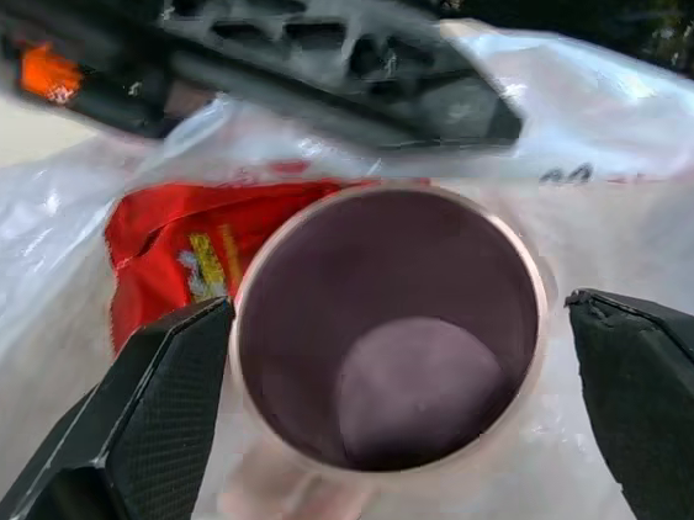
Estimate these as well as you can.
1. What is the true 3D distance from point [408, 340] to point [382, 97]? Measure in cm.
About 12.0 centimeters.
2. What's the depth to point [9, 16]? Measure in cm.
About 8.3 centimeters.
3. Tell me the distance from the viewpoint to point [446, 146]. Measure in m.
About 0.097 meters.
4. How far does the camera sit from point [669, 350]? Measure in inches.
About 2.8 inches.
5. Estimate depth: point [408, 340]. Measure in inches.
About 7.6 inches.
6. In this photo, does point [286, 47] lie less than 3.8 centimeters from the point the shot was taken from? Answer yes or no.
No.
